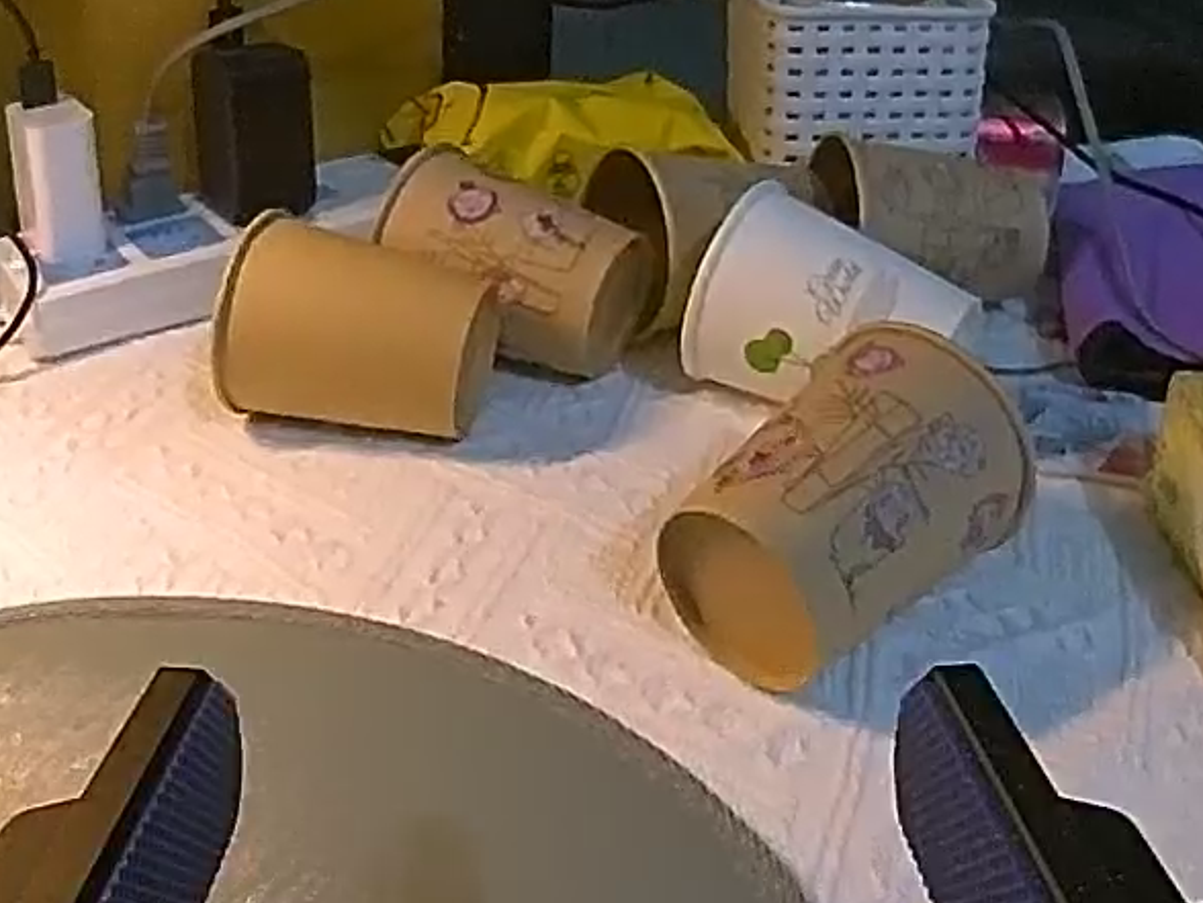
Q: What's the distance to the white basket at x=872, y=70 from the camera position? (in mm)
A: 487mm
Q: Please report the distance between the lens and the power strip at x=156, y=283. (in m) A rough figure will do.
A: 0.46m
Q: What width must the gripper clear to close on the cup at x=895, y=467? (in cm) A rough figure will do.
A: 6cm
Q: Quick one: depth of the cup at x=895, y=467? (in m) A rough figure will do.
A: 0.30m
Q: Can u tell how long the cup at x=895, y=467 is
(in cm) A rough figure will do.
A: 10cm
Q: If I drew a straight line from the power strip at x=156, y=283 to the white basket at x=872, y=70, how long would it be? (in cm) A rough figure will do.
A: 29cm
